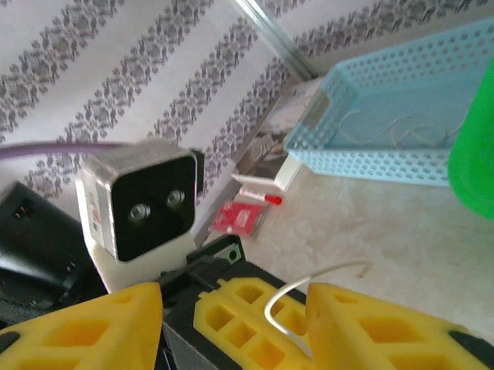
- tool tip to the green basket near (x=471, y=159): 30.3 centimetres.
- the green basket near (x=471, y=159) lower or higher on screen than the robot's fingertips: Higher.
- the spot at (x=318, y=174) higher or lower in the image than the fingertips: Higher.
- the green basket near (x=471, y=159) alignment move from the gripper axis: Right: 22.2 centimetres, down: 4.1 centimetres.
